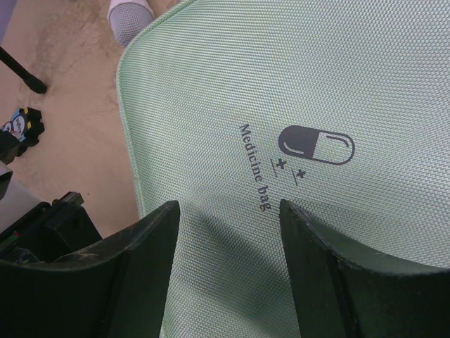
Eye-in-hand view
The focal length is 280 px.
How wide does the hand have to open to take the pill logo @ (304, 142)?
approx. 16 mm
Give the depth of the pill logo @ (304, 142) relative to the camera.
approx. 148 mm
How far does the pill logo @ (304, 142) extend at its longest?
approx. 39 mm
